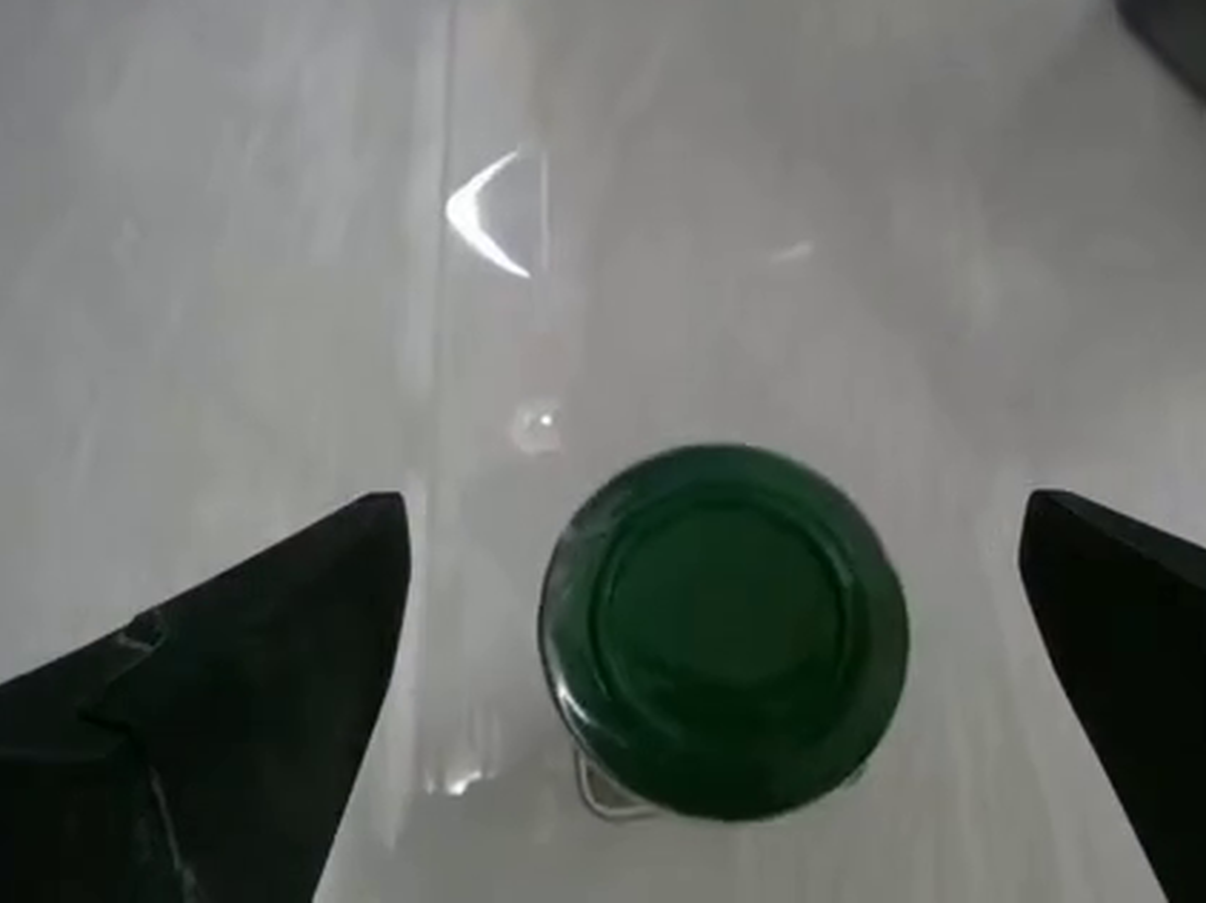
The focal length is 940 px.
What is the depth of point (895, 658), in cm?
10.9
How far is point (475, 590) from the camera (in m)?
0.218
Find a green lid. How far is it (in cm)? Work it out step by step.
Pixel: (721, 592)
Endpoints: (640, 468), (807, 802)
Apparent size = √((807 − 640)² + (802 − 468)²) = 373 px
Physical size ≈ 4.3 cm
Distance = focal length × physical size / apparent size = 940 × 4.3 / 373 = 10.8 cm
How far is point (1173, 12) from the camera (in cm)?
27.3
